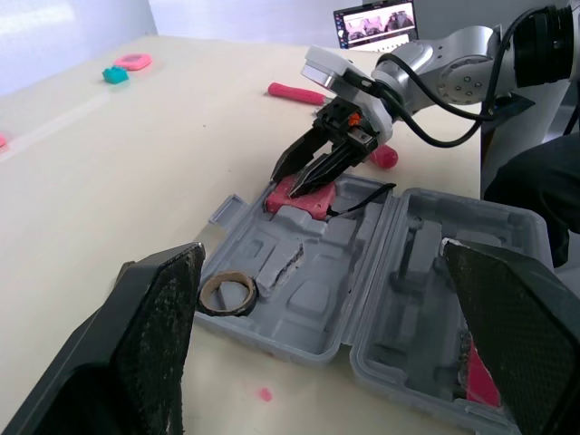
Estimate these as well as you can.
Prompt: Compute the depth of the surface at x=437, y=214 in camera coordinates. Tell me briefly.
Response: Relative to the camera, the surface at x=437, y=214 sits at a depth of 320 mm.

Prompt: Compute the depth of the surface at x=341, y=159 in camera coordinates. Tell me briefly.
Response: Relative to the camera, the surface at x=341, y=159 sits at a depth of 327 mm.

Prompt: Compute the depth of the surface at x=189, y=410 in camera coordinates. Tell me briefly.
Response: Relative to the camera, the surface at x=189, y=410 sits at a depth of 212 mm.

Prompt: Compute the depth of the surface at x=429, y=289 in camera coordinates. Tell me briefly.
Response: Relative to the camera, the surface at x=429, y=289 sits at a depth of 256 mm.

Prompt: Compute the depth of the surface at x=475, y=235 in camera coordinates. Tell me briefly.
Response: Relative to the camera, the surface at x=475, y=235 sits at a depth of 298 mm.

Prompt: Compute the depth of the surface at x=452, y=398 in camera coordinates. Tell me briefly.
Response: Relative to the camera, the surface at x=452, y=398 sits at a depth of 197 mm.

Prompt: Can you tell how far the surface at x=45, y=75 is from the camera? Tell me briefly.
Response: The estimated depth of the surface at x=45, y=75 from the camera is 741 mm.

